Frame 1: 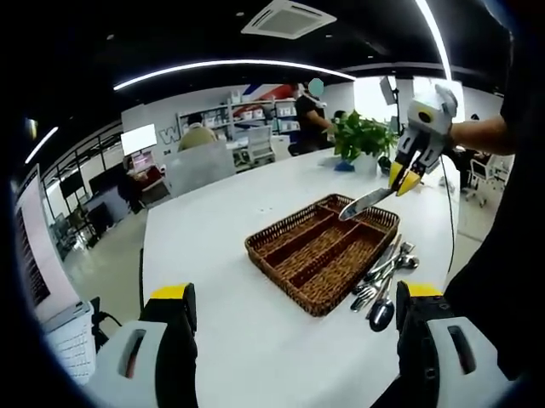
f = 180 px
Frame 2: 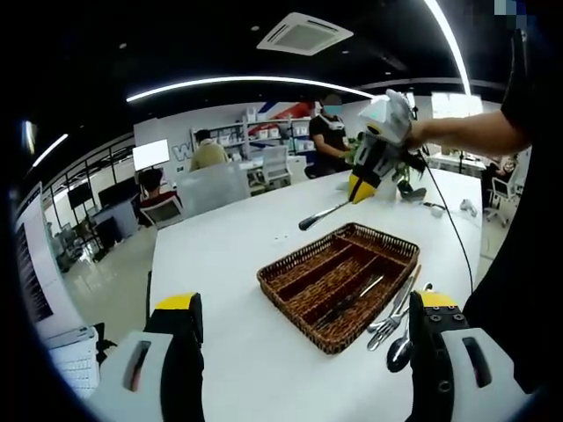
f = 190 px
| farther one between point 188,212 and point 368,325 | Point 188,212 |
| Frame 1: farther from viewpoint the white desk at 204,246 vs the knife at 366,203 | The white desk |
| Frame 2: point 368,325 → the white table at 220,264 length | 45.4 cm |
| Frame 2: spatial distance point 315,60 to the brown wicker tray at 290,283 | 430.2 cm |
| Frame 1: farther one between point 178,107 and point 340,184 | Point 178,107 |
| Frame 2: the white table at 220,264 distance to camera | 53.5 cm |
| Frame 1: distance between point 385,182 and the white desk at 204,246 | 81.2 cm |
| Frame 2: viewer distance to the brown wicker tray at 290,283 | 38.1 cm |
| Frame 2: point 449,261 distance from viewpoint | 39.5 cm |
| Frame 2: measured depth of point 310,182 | 134.1 cm |
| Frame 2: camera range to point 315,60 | 291.2 cm |
